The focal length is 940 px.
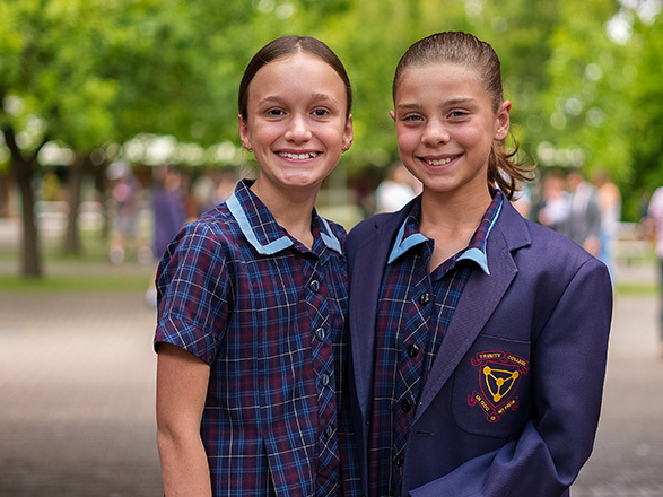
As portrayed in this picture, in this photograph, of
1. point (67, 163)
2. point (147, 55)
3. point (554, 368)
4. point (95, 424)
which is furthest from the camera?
point (67, 163)

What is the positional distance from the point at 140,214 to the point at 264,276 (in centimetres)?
2163

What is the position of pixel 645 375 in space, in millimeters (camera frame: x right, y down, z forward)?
(3190, 1291, 9558)

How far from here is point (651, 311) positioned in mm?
14916

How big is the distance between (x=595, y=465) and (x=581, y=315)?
15.1 ft

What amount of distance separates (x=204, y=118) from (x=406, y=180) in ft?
25.4

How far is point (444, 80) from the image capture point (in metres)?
2.10

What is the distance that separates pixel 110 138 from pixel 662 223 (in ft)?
42.9

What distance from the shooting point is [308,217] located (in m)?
2.27

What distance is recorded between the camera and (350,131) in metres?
2.33

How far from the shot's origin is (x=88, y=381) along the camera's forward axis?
8724mm

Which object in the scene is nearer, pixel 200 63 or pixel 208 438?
pixel 208 438

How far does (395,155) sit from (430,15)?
6589mm

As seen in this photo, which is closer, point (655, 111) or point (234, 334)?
point (234, 334)

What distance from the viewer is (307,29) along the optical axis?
58.5 ft

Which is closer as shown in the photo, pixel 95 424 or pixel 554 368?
pixel 554 368

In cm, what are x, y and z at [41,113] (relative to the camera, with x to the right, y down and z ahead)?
(-467, -217, 1521)

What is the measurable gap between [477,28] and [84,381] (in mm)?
26984

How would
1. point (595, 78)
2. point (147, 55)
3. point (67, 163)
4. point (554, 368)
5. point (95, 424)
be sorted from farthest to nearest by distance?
point (67, 163), point (595, 78), point (147, 55), point (95, 424), point (554, 368)

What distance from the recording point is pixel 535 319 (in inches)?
80.4

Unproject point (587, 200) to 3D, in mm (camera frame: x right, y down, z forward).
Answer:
(3620, -678, 13288)

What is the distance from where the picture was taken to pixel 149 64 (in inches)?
680

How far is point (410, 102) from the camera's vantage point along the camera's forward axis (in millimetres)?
2139
